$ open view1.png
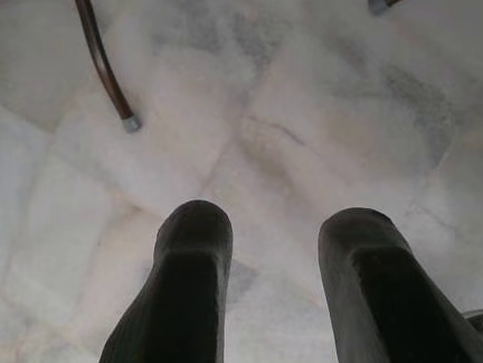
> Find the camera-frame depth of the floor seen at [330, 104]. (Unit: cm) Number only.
68.0
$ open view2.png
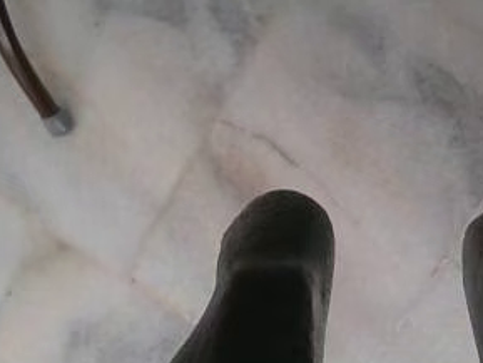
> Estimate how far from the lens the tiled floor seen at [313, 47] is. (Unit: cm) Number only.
71.7
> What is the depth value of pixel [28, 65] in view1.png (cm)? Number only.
79.5
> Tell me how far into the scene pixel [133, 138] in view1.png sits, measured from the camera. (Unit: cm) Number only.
73.2
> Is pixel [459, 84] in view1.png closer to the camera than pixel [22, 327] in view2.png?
Yes
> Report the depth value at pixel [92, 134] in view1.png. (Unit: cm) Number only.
75.0
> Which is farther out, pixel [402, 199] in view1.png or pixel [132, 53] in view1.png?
pixel [132, 53] in view1.png
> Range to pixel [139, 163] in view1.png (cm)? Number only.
72.7
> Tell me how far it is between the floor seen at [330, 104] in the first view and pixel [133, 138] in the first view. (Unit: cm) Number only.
30.9
